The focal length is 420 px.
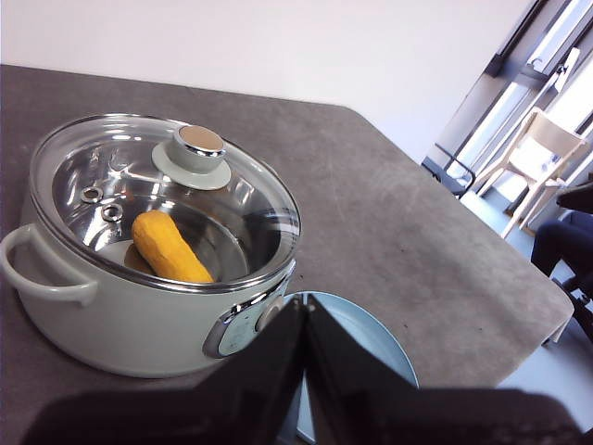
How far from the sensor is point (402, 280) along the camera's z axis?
0.671 meters

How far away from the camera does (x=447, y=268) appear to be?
76.0 cm

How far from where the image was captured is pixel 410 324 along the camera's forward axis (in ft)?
1.958

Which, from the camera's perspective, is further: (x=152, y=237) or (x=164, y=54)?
(x=164, y=54)

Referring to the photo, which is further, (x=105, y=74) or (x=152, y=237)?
(x=105, y=74)

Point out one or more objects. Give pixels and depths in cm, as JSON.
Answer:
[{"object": "corn", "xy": [169, 247], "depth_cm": 39.1}]

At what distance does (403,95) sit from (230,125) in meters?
0.755

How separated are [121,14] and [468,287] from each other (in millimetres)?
761

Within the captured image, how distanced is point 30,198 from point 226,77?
694mm

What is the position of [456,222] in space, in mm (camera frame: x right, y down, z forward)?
(337, 0, 930)

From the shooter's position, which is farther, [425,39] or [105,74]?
[425,39]

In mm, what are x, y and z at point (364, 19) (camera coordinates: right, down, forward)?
(151, -503, 1042)

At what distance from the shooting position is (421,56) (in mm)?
1279

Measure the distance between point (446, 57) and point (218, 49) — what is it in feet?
2.691

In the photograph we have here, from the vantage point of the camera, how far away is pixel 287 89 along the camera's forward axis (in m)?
1.068

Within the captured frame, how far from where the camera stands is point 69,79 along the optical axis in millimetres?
712

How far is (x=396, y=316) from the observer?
0.596 m

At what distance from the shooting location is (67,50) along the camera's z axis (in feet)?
2.339
